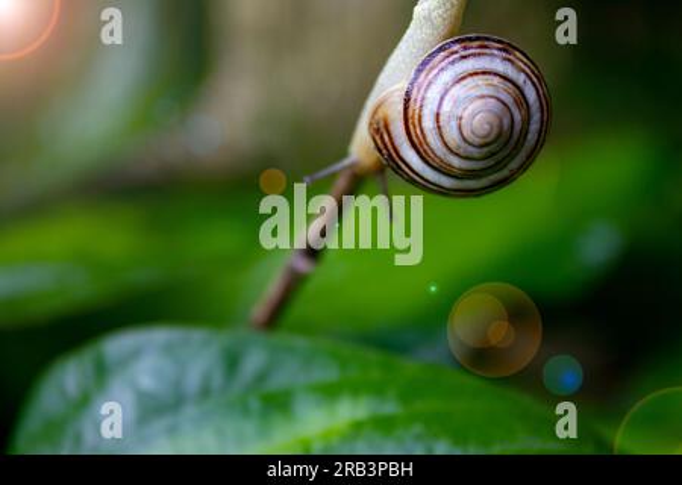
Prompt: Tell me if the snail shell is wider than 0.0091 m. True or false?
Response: true

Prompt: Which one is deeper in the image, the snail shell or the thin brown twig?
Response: the thin brown twig

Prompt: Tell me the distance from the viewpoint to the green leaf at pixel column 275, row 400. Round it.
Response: approximately 0.18 m

